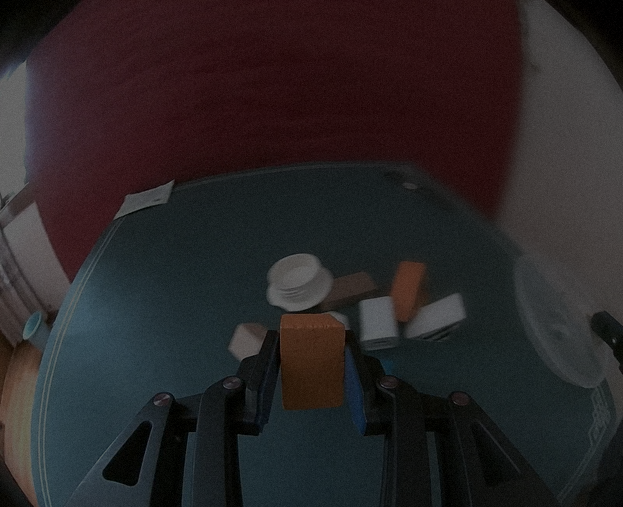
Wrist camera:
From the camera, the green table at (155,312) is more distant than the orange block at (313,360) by 0.123 m.
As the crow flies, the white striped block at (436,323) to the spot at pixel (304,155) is 0.487 m.
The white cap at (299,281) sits 0.231 m from the camera.
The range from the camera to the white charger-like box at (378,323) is 0.196 m.
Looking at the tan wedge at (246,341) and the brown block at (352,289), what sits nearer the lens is the tan wedge.
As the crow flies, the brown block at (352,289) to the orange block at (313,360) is 0.140 m.
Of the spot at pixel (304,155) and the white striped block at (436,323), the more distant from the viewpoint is the spot at pixel (304,155).
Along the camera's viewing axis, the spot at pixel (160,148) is 0.422 m out.
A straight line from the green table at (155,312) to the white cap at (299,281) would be 0.166 m long.
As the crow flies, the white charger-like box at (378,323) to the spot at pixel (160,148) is 0.578 m.
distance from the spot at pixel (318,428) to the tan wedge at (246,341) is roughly 0.092 m
